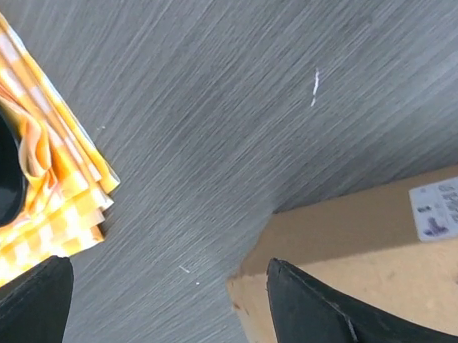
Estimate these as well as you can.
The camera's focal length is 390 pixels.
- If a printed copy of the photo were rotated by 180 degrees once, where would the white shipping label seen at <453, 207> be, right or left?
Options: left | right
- left
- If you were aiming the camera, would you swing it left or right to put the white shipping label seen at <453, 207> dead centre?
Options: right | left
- right
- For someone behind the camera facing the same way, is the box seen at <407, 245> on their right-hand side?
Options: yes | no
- yes
